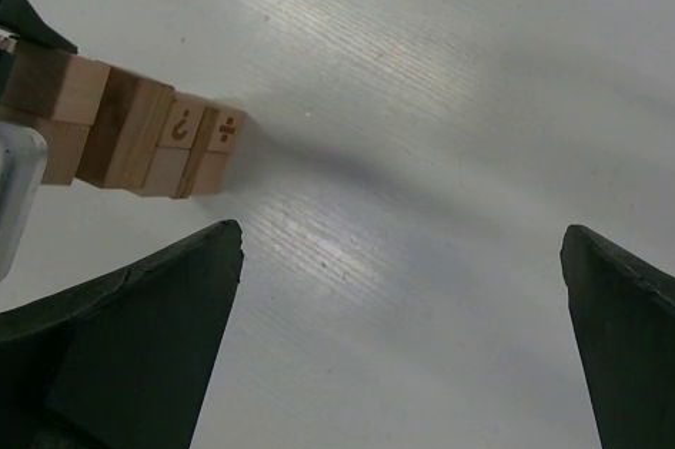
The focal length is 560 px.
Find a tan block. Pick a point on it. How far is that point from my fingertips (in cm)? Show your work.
Where the fingertips would meet: pixel (399, 235), depth ≈ 14.9 cm
Tan block: pixel (54, 84), depth ≈ 23.6 cm
Ahead = object depth - fingertip depth = 23.6 - 14.9 = 8.7 cm
Right of the fingertips ≈ -15.0 cm
Down from the fingertips ≈ -5.3 cm
Total distance = √(ahead² + right² + down²) = √(8.7² + (-15.0)² + (-5.3)²) = 18.1 cm
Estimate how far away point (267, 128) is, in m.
0.371
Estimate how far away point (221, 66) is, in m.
0.380
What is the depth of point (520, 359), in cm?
33.1
